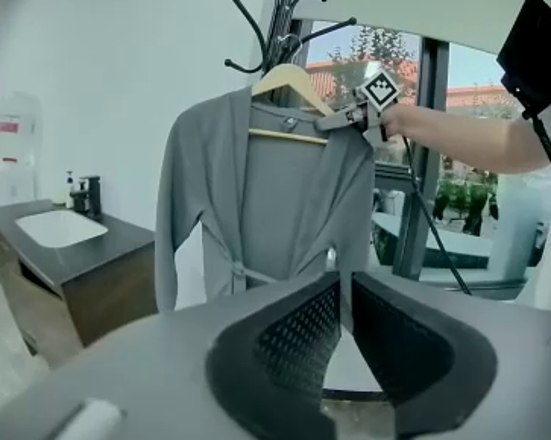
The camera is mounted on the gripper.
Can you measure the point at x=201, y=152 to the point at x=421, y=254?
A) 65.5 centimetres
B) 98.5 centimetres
B) 98.5 centimetres
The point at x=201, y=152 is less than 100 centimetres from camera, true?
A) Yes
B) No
A) Yes
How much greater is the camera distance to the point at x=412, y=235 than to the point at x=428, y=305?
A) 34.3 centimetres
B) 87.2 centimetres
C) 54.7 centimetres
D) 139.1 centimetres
B) 87.2 centimetres
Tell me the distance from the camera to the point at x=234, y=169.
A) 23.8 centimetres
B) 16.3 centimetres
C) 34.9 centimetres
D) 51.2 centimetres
D) 51.2 centimetres
